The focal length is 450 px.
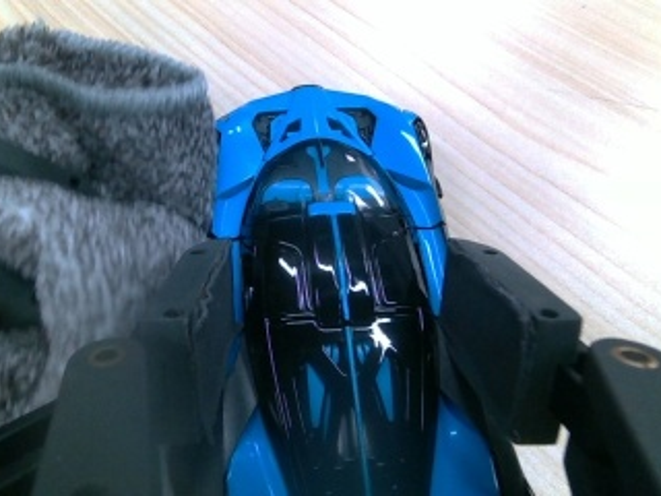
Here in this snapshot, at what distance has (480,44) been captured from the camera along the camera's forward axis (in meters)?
0.19

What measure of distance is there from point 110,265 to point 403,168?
0.08 m

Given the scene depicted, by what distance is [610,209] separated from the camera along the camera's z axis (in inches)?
6.18

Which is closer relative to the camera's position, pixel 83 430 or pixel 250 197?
pixel 83 430

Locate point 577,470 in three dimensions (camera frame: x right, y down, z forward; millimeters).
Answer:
(36, 32, 68)

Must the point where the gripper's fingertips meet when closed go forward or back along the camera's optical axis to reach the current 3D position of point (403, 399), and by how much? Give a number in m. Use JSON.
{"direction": "back", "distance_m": 0.023}

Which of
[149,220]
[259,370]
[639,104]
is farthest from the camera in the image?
[639,104]

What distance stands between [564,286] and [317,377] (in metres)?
0.09

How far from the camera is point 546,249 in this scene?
0.484 feet

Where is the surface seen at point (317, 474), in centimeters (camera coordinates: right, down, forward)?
(-0.3, 4.2, 8.3)

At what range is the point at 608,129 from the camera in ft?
0.57

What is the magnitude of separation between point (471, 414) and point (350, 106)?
0.10 m

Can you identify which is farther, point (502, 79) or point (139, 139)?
point (502, 79)

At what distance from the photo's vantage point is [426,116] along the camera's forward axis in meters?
0.17

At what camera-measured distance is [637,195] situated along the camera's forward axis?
6.32 inches

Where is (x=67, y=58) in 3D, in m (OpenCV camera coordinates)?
(-0.071, -0.051, 0.116)

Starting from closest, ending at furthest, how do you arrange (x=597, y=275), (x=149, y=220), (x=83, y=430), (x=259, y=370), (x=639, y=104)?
(x=83, y=430)
(x=259, y=370)
(x=149, y=220)
(x=597, y=275)
(x=639, y=104)

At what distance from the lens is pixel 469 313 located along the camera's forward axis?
0.08 m

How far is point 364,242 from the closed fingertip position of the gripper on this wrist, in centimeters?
1.4

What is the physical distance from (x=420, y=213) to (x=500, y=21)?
0.13 meters

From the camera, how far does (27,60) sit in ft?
0.38

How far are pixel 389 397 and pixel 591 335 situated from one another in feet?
0.26

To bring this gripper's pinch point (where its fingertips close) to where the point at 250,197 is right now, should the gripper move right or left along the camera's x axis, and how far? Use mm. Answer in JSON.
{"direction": "left", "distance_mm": 22}

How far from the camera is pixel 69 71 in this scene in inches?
4.57

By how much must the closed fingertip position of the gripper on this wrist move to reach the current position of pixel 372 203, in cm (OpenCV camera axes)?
(1.0, -1.8, 0.1)

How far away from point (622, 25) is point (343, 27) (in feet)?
0.40

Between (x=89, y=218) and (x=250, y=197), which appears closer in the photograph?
(x=89, y=218)
